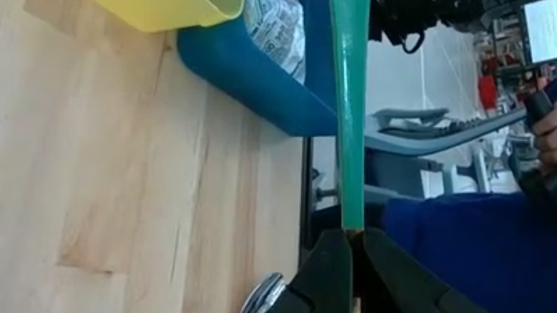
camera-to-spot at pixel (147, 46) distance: 30.5 centimetres
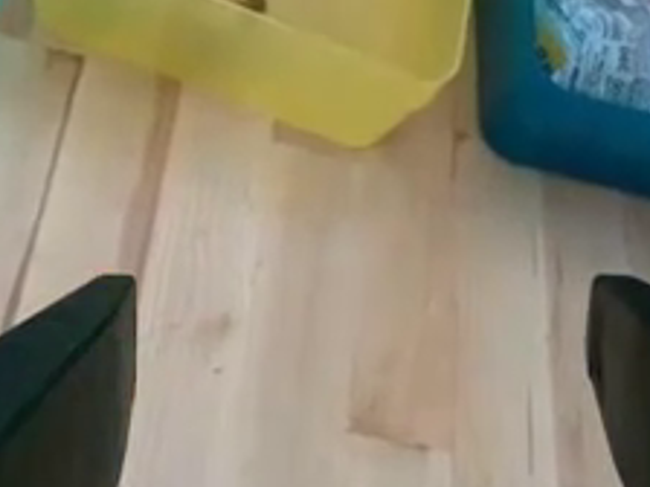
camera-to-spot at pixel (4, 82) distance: 38.1 centimetres
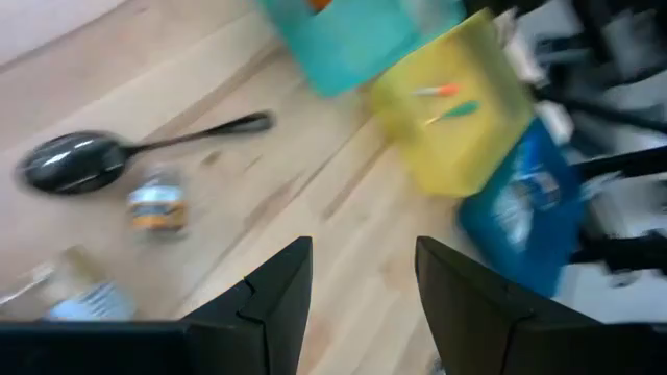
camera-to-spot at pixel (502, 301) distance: 6.5 centimetres
